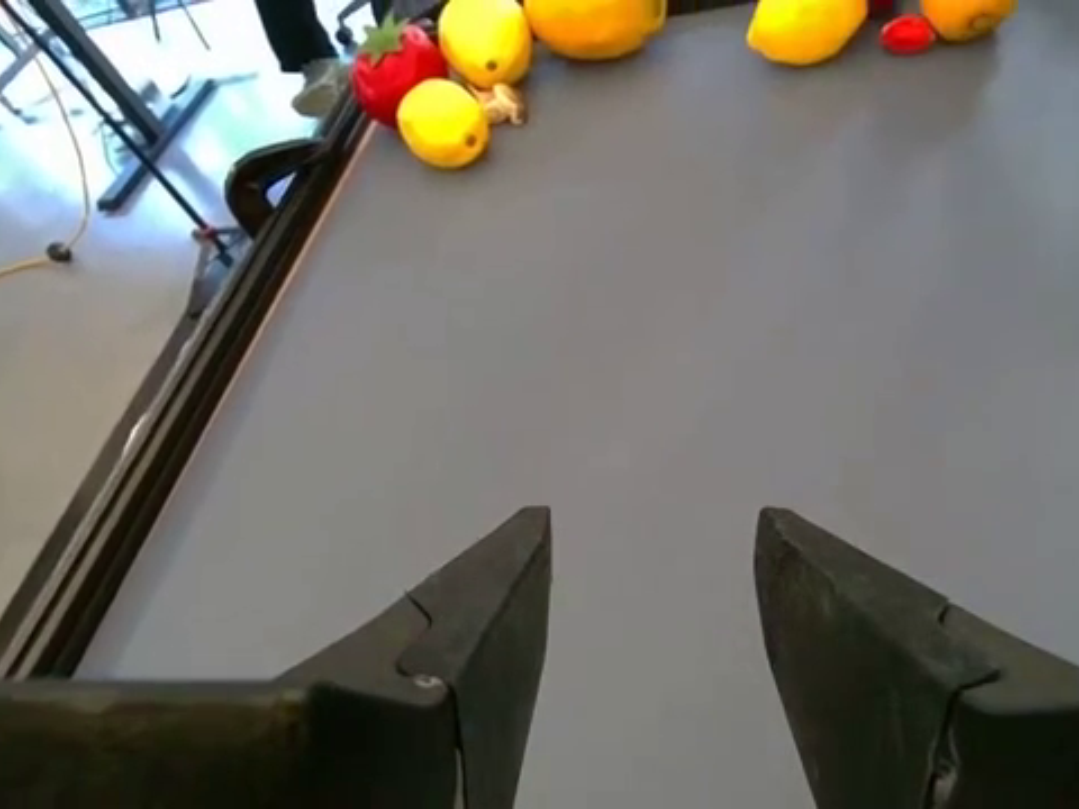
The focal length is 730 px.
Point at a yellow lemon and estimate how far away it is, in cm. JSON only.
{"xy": [484, 34], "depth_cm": 49.5}
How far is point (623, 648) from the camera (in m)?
0.273
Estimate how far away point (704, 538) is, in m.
0.290
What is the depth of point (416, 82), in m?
0.493
